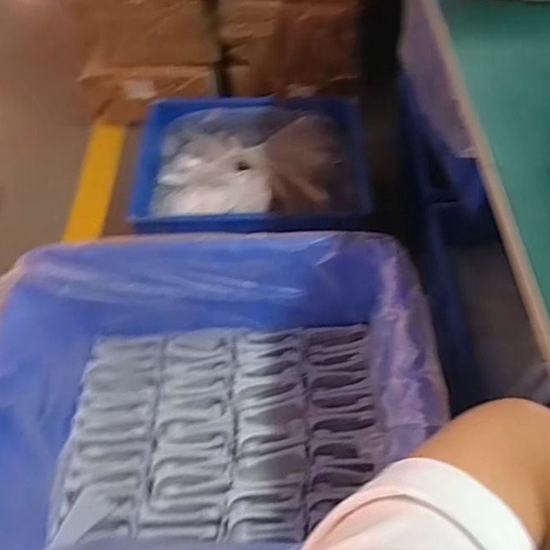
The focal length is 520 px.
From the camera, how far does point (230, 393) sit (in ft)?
2.87

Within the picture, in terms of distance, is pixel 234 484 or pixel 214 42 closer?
pixel 234 484

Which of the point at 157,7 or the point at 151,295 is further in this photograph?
the point at 157,7

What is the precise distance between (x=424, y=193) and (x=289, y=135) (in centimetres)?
36.3

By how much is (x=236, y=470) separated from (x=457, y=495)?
648 millimetres

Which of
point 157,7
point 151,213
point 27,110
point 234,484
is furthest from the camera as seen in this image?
point 27,110

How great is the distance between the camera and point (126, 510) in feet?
2.63

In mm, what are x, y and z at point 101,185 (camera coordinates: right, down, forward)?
(-497, -264, 1557)

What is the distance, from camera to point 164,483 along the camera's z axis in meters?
0.83

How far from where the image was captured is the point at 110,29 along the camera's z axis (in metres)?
1.46

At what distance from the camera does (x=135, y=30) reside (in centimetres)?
146.6

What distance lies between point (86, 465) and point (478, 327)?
71.7 centimetres

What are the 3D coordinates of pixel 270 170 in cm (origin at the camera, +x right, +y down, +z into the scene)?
(-0.7, -24.5, 120.9)

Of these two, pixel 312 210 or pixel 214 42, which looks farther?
pixel 214 42

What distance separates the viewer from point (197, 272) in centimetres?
77.6

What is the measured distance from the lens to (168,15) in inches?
56.61

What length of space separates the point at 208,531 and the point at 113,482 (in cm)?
15.3

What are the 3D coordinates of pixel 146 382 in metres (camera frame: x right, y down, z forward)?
(-0.212, 0.180, 0.917)

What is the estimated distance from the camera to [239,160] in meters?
1.24

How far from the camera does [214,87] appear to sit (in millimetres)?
1602

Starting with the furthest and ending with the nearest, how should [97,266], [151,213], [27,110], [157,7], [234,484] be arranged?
[27,110] > [157,7] > [151,213] > [234,484] > [97,266]

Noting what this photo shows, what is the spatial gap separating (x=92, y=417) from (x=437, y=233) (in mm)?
725

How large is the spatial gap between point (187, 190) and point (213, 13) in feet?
1.93
